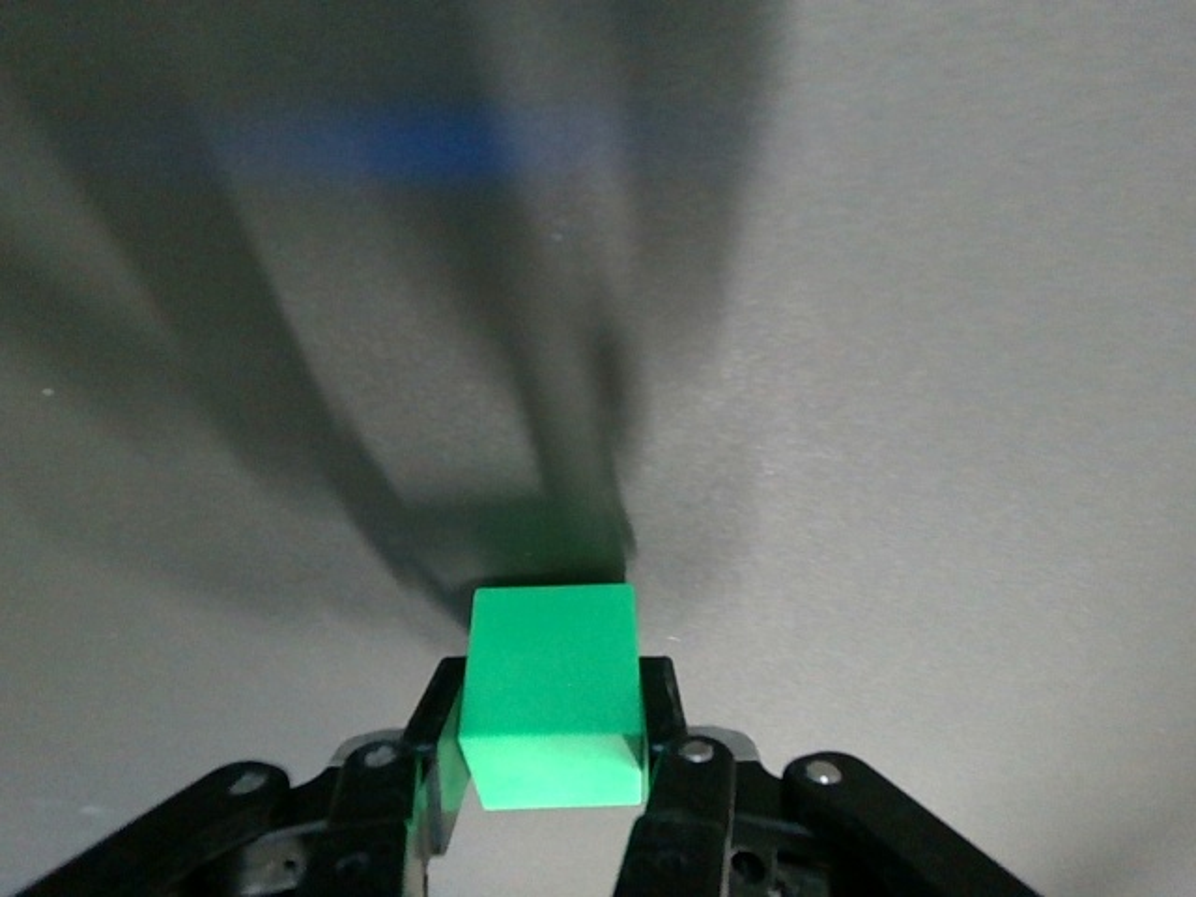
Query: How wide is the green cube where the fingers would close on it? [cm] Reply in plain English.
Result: I'd put it at 3.4 cm.
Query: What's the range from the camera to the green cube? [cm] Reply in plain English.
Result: 13.8 cm.
